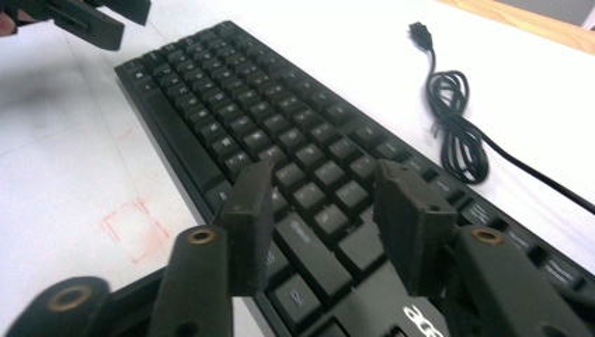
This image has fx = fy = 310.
(1) Is point <475, 186> less than 10 cm from the camera?
Solution: nope
(2) Give me the range from the camera to point <594, 103>.
Solution: Somewhere near 24.1 cm.
(3) Which is farther from the spot the photo was taken from, point <453, 157> or point <444, 253>?
Solution: That would be point <453, 157>.
(4) How far back from the lens is point <17, 311>?
Solution: Roughly 16.0 cm.
